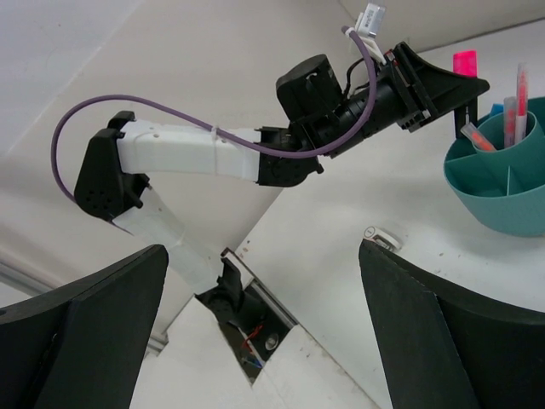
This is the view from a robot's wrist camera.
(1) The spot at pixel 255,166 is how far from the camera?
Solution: 42.8 centimetres
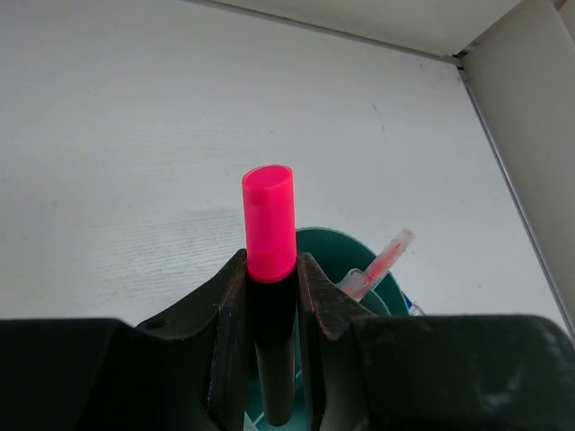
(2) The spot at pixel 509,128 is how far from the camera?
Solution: 65.1 centimetres
